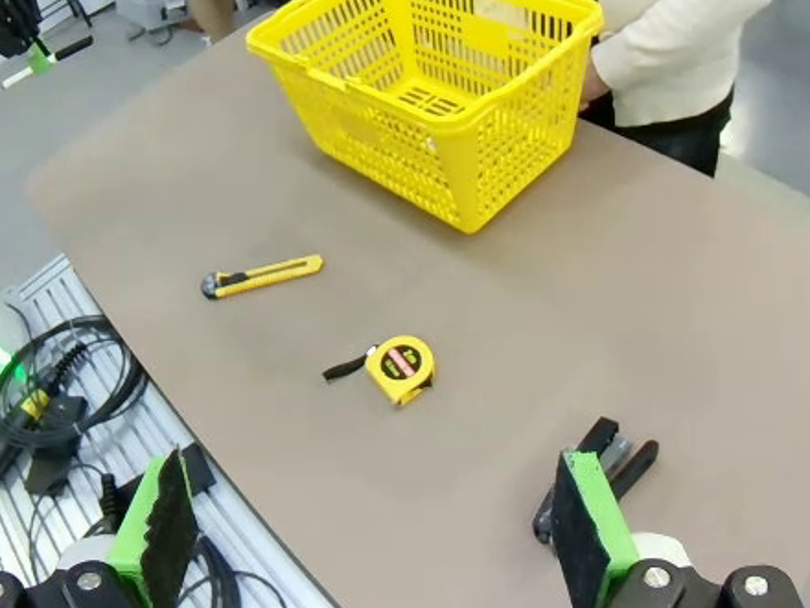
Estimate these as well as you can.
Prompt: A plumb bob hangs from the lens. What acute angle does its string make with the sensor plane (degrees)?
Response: 52

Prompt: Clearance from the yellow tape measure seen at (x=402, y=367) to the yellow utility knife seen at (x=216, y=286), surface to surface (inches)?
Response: 5.2

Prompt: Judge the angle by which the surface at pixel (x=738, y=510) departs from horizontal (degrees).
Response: 0

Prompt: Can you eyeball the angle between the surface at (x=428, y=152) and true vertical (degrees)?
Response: 7

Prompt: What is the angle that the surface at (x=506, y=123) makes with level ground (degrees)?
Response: 79

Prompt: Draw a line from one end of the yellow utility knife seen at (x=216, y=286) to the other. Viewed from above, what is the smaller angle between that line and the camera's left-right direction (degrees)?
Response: 5

